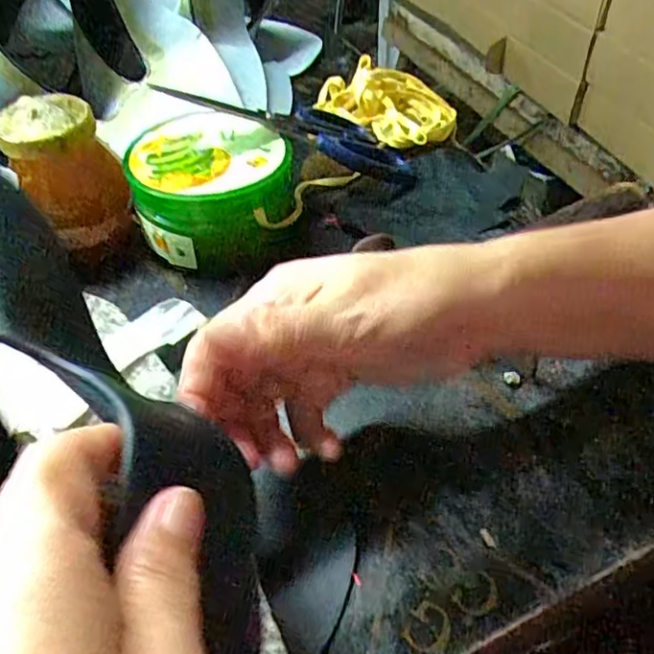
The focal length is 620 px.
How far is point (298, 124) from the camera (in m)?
0.41
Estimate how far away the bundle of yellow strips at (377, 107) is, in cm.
49.0
